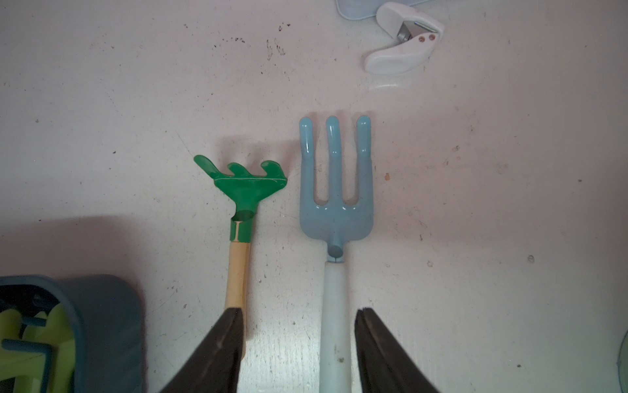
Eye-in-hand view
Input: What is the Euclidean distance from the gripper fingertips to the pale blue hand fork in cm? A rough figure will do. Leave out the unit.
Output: 10
